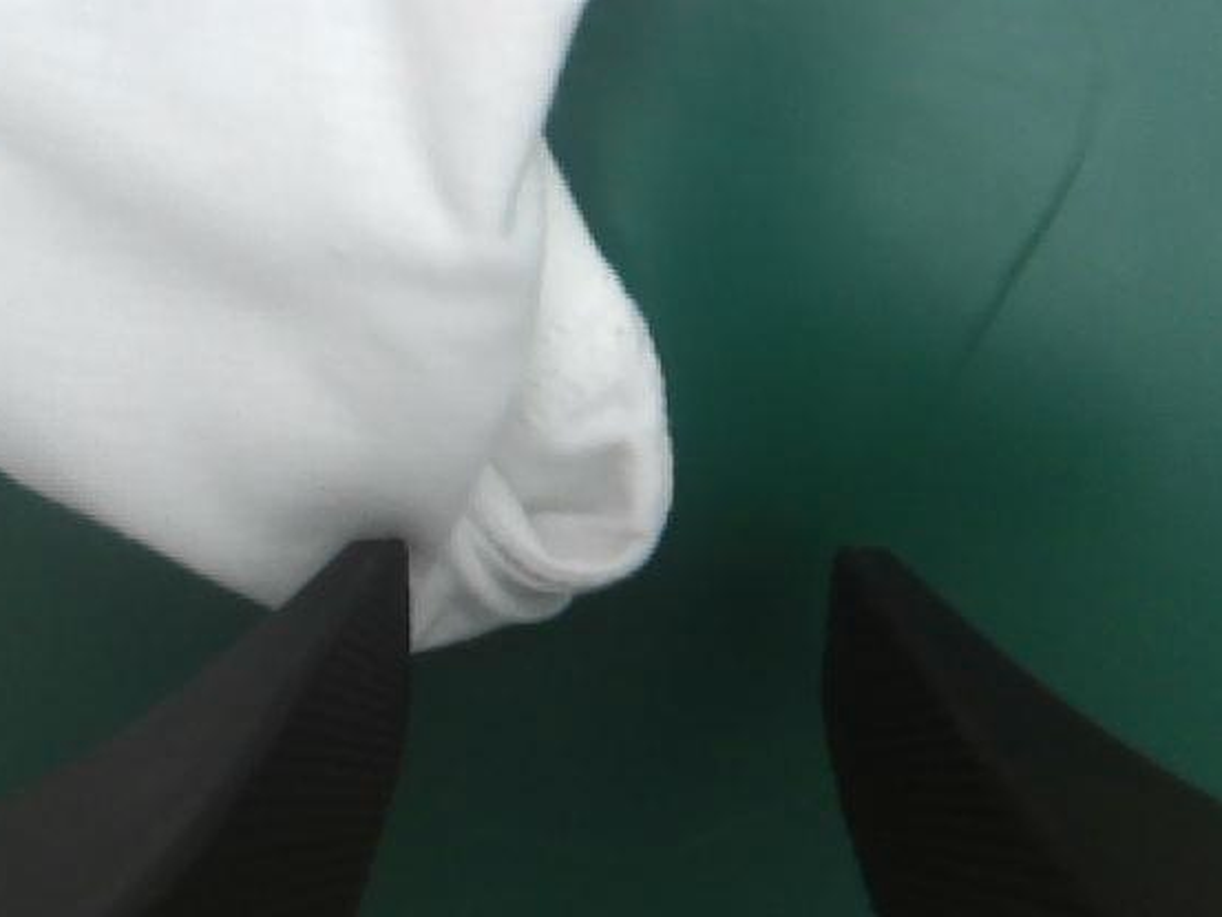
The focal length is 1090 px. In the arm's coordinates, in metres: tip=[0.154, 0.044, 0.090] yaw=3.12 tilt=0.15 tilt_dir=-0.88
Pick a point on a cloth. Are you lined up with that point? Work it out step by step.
Cloth: at (261, 288)
Where the gripper would land: (626, 566)
Gap right in the image ≈ -0.038 m
Gap up in the image ≈ 0.037 m
Image right, in the arm's axes = (cos(yaw), sin(yaw)) = (cos(3.12), sin(3.12)) = (-1.000, 0.022)
Image up, in the arm's axes = (-sin(yaw), cos(yaw)) = (-0.022, -1.000)
Move = gap right × image right + gap up × image up = -0.038 × (-1.000, 0.022) + 0.037 × (-0.022, -1.000) = (0.037, -0.038) m
New position = tip + move = (0.154, 0.044) + (0.037, -0.038) = (0.191, 0.006) m
Distance to move = √(0.037² + (-0.038)²) = 0.053 m
Lined up (within 0.02 m)? 0.053 ≥ 0.02, so no
